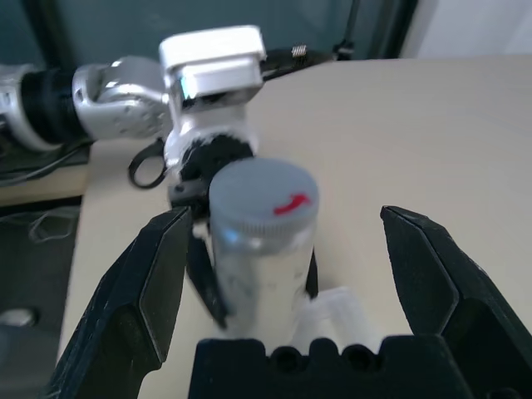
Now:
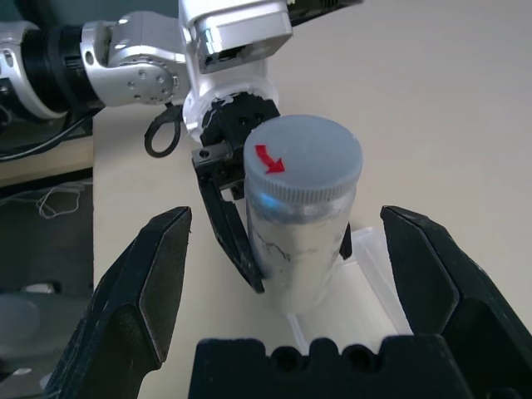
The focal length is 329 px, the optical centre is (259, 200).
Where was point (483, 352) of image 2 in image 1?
on the gripper
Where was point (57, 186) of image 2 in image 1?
[51, 210]
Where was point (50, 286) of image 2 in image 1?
[30, 313]
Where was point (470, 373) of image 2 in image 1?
on the gripper
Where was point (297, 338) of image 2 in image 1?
hidden
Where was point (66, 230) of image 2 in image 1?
[55, 256]
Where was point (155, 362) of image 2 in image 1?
on the gripper
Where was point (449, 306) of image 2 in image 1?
on the gripper
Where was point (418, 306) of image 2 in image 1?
on the gripper
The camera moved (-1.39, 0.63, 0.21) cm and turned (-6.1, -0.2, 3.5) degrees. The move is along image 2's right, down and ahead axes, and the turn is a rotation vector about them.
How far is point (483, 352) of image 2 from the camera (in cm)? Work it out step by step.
Same point in image 1: it moves with the camera, so can't triangulate
Estimated depth ≈ 7.2 cm
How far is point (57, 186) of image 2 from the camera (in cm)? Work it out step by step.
Same point in image 1: (51, 210)
Lens distortion: small
With the camera's turn undone = (51, 210) rotated by (6.1, 0.2, -3.5) degrees = (52, 188)
Parallax in x = 52 − 57 = -5 px, too small to triangulate
Estimated depth ≈ 116.5 cm
